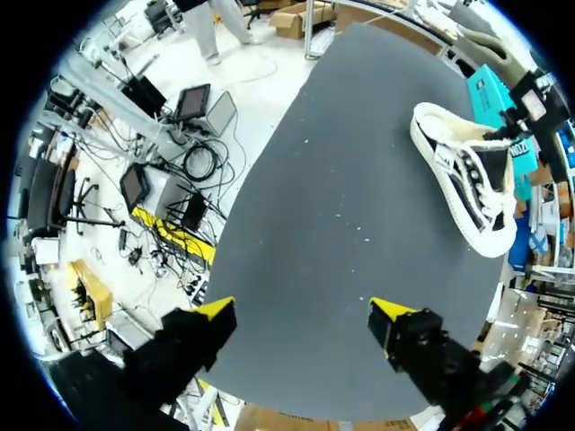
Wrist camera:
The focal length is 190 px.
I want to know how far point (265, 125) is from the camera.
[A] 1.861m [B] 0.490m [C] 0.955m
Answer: C
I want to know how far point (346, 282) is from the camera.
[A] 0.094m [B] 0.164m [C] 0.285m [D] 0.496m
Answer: C
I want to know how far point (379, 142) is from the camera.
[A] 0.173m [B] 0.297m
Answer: B
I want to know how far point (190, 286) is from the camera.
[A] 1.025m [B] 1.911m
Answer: A
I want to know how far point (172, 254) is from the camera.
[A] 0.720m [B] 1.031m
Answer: B
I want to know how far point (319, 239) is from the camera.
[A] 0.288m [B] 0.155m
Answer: A
